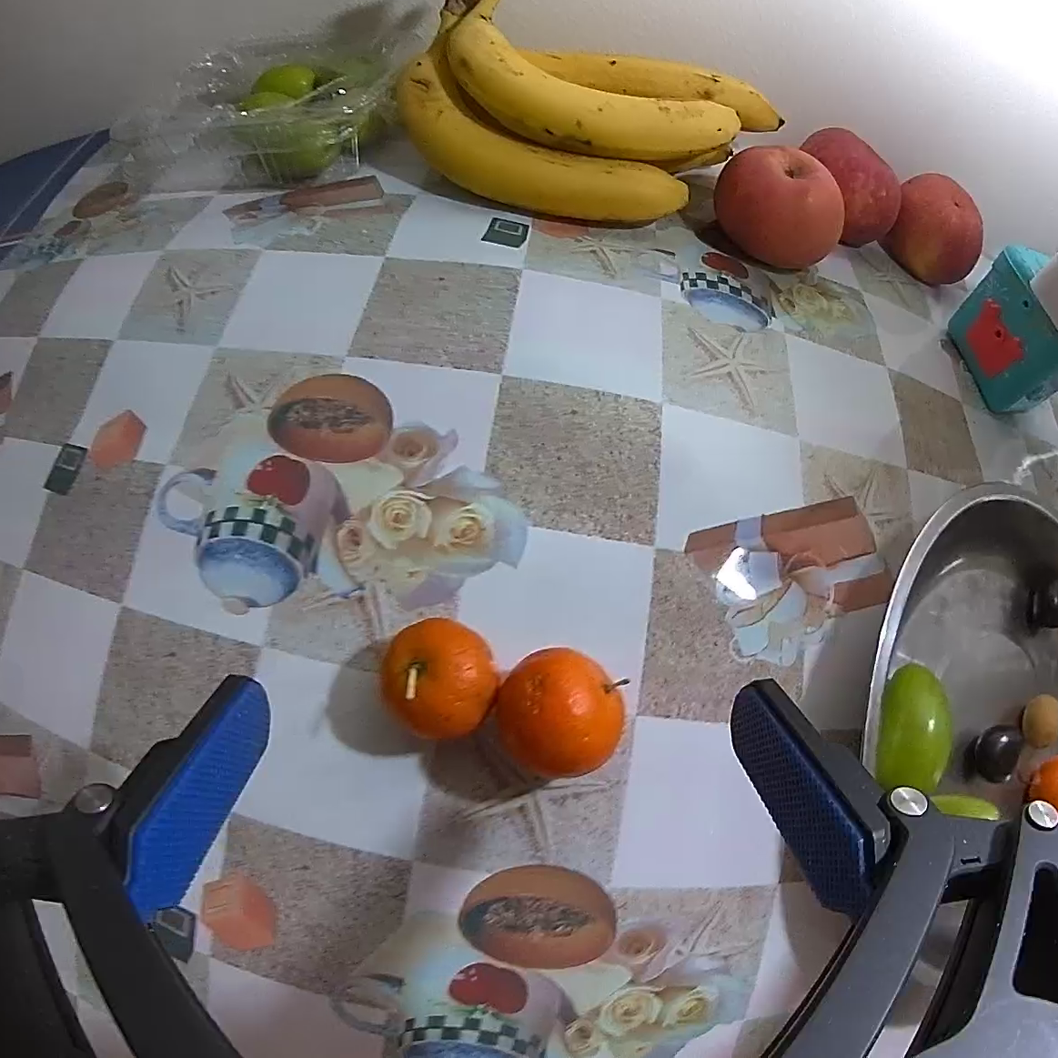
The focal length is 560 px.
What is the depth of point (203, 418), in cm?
21.4
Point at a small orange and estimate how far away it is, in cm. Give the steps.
Position in the image: (438, 670)
Endpoints: (385, 652), (490, 704)
Apparent size = sqrt((490 - 385)**2 + (704 - 652)**2) = 117 px
Actual size ~ 3.4 cm
Distance from the camera = focal length * actual size / apparent size = 560 * 3.4 / 117 = 16.3 cm
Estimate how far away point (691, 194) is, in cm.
28.5
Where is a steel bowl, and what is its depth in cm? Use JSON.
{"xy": [958, 599], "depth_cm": 19.4}
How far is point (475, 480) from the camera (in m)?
0.207
